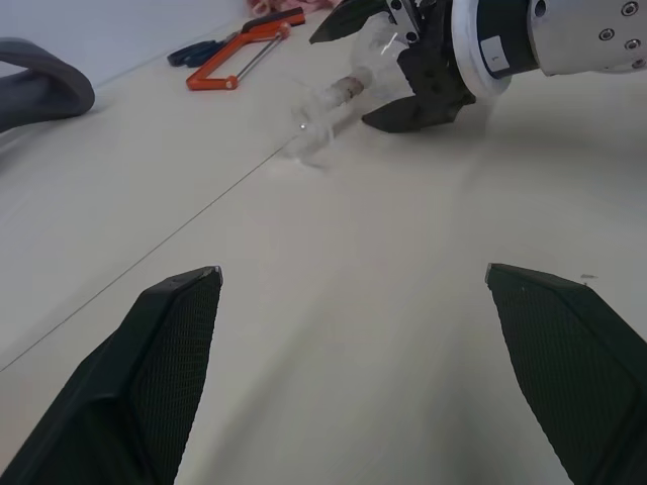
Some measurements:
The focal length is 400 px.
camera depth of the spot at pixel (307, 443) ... 152 mm
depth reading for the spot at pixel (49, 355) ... 215 mm
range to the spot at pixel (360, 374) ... 169 mm
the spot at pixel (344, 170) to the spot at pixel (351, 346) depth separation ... 108 mm
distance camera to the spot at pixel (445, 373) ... 157 mm
